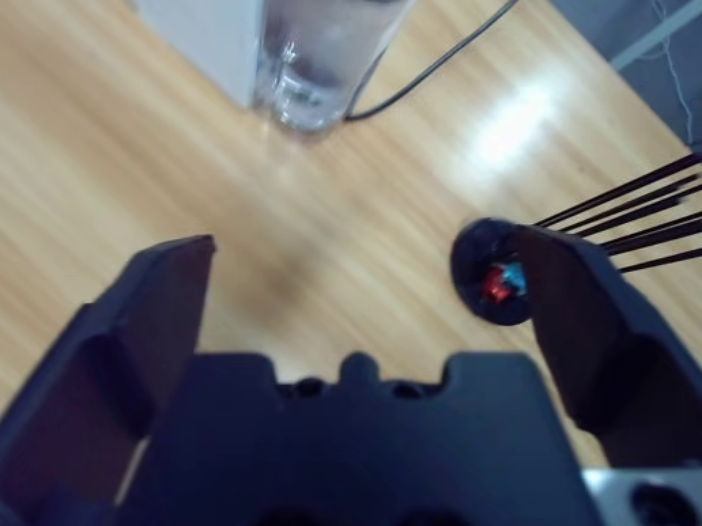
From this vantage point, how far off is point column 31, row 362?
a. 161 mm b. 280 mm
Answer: b
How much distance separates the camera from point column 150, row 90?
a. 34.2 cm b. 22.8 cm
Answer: a
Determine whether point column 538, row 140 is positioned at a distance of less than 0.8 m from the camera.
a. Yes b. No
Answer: a
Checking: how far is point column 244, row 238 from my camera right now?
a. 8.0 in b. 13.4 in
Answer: b
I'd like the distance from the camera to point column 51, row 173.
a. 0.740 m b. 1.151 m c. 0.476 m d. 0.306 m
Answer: d
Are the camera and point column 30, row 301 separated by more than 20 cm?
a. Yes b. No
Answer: a
